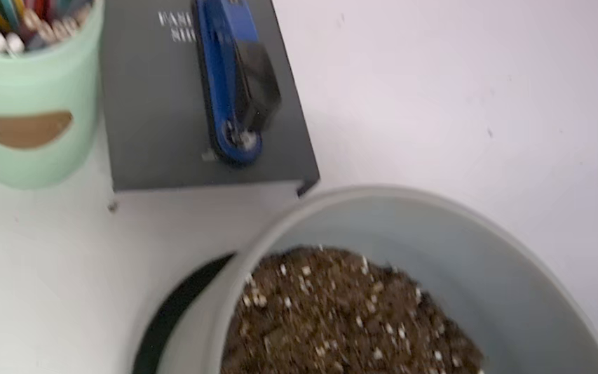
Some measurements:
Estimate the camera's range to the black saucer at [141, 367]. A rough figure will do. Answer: 0.32 m
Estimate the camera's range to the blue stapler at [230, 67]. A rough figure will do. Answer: 0.36 m
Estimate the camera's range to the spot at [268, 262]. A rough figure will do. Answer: 0.29 m
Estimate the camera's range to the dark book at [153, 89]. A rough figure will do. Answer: 0.37 m
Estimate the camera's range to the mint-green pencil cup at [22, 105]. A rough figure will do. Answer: 0.24 m
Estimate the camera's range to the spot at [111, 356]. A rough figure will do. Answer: 0.32 m
